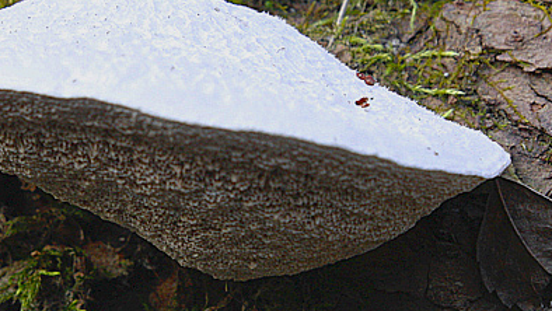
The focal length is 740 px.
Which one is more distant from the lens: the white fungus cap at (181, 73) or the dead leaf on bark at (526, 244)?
the dead leaf on bark

